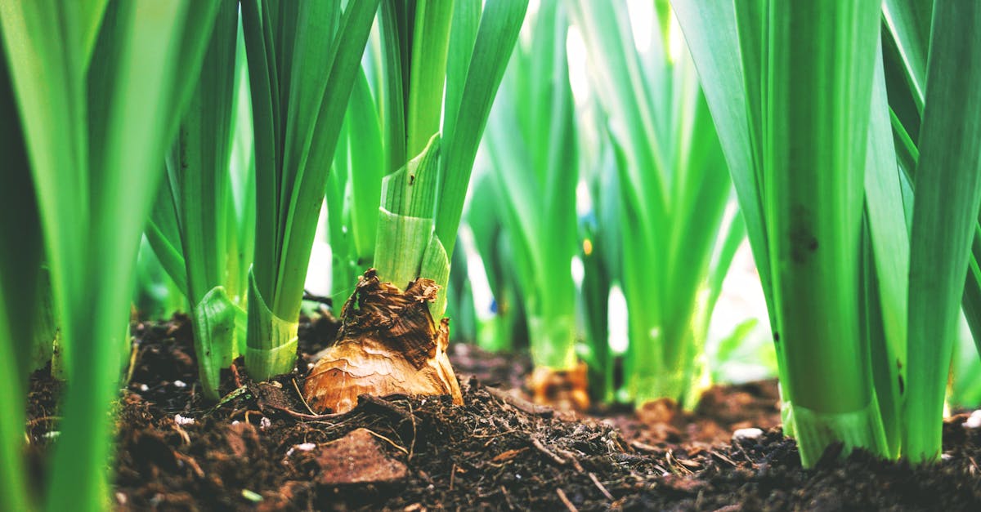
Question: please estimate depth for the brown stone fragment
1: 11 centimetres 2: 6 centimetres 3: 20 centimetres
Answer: 3

